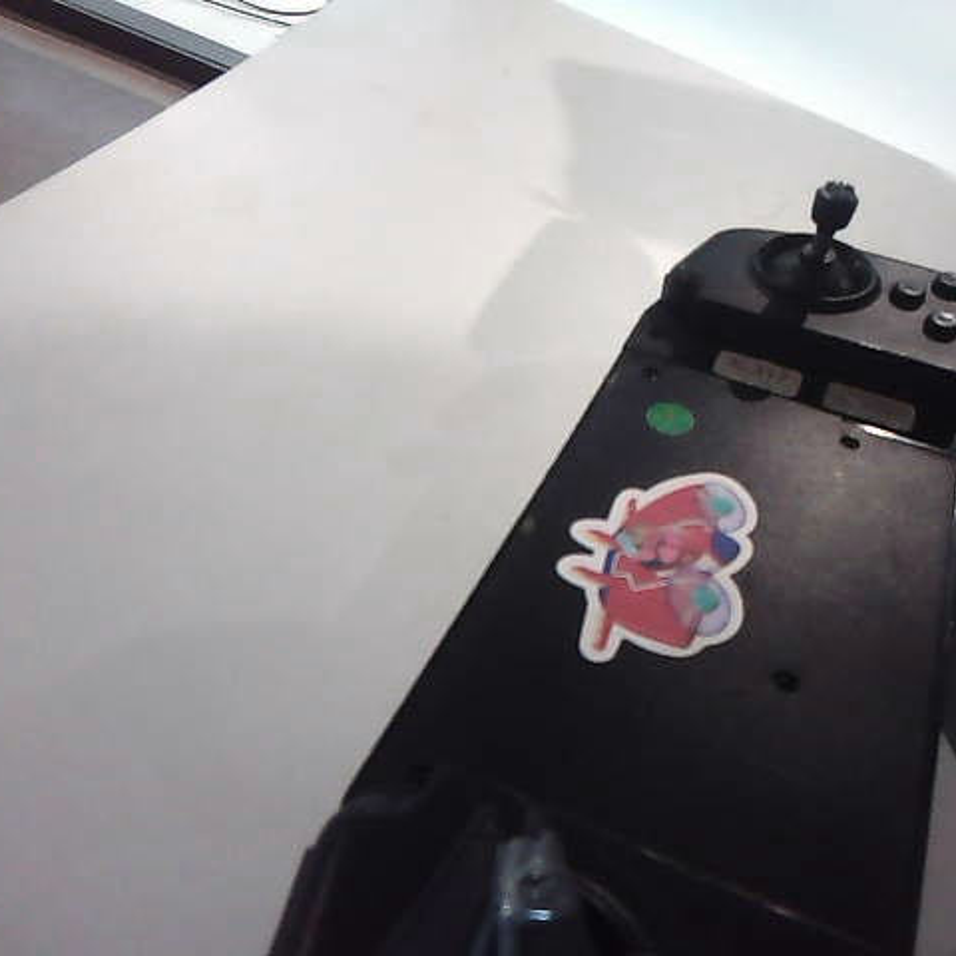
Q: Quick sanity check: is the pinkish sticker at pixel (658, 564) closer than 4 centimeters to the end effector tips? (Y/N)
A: N.
